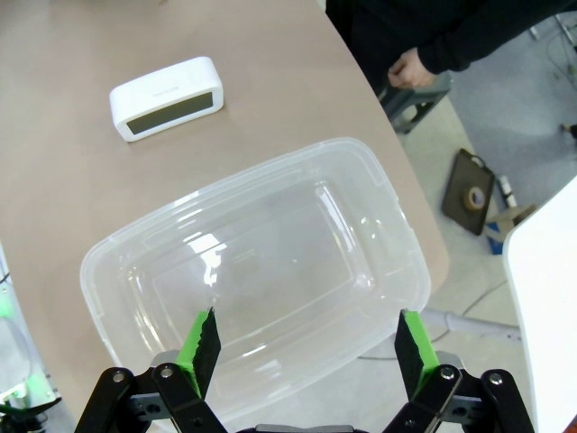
Measured in 3D, the distance from the spot at (491, 83) to the spot at (487, 162) is 0.62 meters.
The depth of the spot at (509, 182) is 1.63 meters.
The distance separating the spot at (62, 248) and the spot at (530, 57) is roughly 3.07 meters.
From where the picture was taken, the spot at (62, 248) is about 0.35 meters away.
Measured from the camera, the closer of the spot at (491, 83) and the spot at (220, 127) is the spot at (220, 127).
